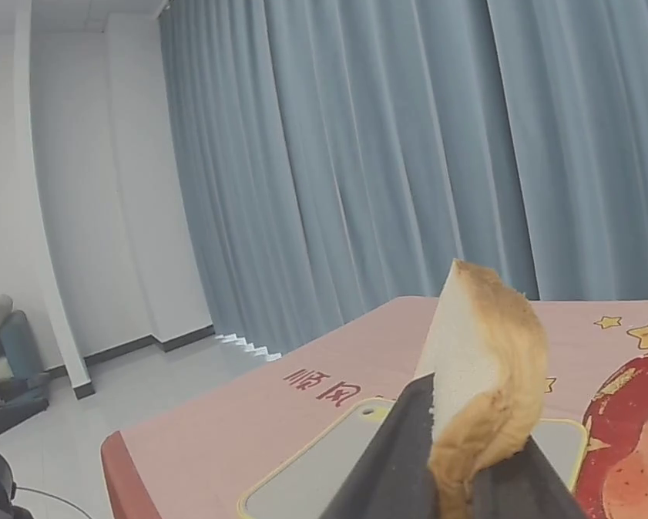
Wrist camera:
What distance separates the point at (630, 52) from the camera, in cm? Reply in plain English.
The range from the camera to the point at (630, 52) is 68.8 centimeters.
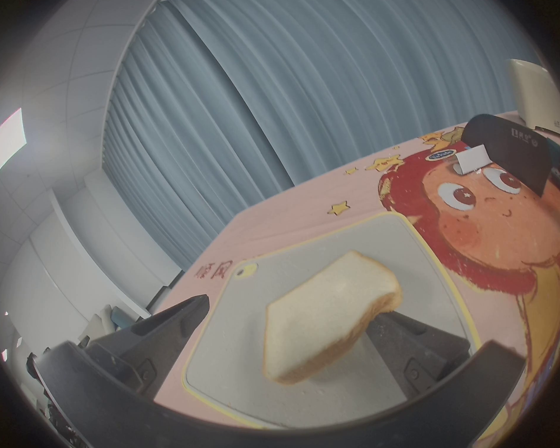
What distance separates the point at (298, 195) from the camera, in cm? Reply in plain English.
The range from the camera to the point at (298, 195) is 38.5 centimeters.
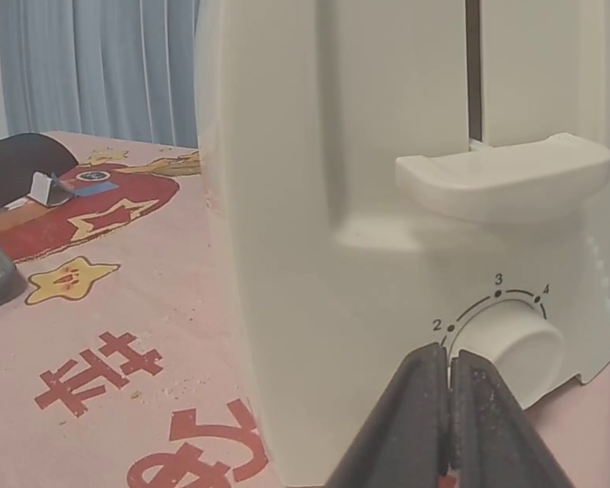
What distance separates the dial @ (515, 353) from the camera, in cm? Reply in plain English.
The range from the camera to the dial @ (515, 353) is 9.1 centimeters.
